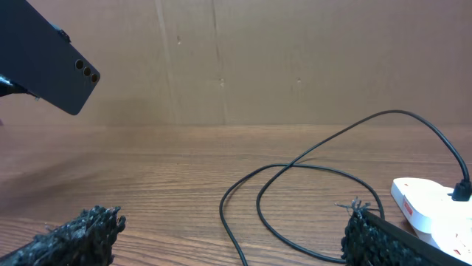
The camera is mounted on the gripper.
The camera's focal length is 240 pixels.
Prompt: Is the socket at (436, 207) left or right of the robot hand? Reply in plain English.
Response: Right for the socket at (436, 207).

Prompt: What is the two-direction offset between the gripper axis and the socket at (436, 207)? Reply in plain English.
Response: Move the gripper 22.2 centimeters to the right and 11.3 centimeters down.

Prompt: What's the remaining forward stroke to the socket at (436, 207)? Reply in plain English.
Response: I'd say 13.3 centimeters.

